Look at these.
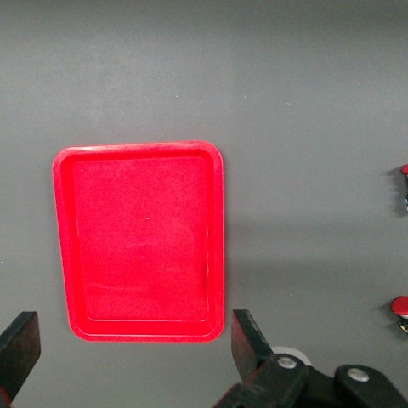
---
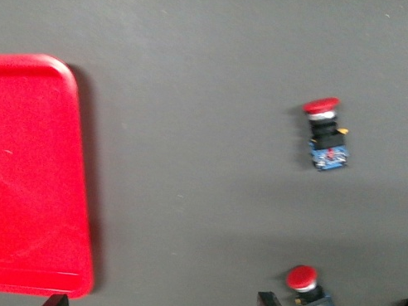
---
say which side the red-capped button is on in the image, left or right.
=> Right
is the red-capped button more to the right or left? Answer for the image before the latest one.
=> Right
